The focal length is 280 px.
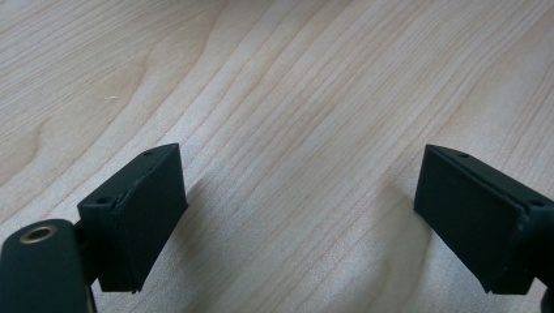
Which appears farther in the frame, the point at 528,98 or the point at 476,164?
the point at 528,98

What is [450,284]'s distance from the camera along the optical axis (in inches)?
3.55

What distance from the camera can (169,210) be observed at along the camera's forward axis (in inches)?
3.16

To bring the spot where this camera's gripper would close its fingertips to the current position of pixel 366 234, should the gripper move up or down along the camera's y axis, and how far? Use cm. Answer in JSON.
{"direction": "down", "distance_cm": 1.9}

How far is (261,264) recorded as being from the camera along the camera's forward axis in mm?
93

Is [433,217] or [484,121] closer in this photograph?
[433,217]

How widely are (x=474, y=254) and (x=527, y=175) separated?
0.065m

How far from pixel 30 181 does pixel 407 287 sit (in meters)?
0.139

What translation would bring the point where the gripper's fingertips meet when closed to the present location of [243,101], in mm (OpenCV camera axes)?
(-24, -31, 7)

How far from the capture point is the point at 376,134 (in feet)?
0.373

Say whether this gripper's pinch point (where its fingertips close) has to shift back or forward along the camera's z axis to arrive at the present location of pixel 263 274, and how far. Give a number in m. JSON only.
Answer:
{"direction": "back", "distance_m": 0.022}

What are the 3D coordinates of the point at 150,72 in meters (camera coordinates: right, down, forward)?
(-0.057, -0.038, 0.127)

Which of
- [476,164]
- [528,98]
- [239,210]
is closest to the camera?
[476,164]

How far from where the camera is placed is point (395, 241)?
9.6 cm

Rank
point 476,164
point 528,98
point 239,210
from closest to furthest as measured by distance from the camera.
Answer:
point 476,164, point 239,210, point 528,98

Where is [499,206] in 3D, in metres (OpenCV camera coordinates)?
(0.047, 0.010, 0.059)

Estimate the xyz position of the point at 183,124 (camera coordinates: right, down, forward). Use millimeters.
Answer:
(-38, -13, 116)

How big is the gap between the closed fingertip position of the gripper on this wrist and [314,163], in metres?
0.008

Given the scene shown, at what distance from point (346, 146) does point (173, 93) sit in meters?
0.077

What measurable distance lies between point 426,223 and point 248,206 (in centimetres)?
6.3

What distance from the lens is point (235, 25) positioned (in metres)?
0.140

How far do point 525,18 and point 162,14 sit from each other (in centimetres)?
18.5

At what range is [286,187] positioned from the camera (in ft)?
0.343

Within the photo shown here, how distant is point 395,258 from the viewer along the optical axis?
0.094m

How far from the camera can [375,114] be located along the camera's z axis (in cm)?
11.8

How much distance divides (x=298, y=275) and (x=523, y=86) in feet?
0.420
